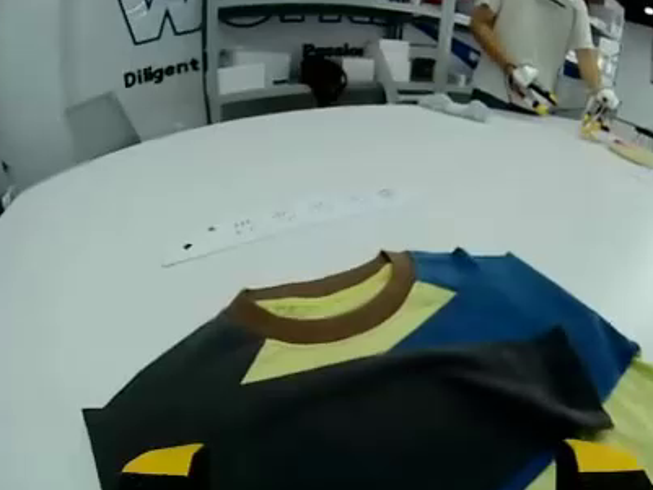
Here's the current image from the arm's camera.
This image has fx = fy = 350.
Of the spot at (631, 402) and the spot at (424, 241), the one nearer the lens is the spot at (631, 402).
The spot at (256, 339) and the spot at (323, 105) are 193.9 cm apart.
Of the spot at (222, 64) and the spot at (256, 339), the camera is farther from the spot at (222, 64).
Of the pair the spot at (344, 443) and the spot at (547, 235), the one farther out is the spot at (547, 235).
The distance from the spot at (547, 235) to the spot at (424, 241) is 15.1 cm.
From the viewpoint of this photo, the spot at (323, 105) is 193.5 cm away.
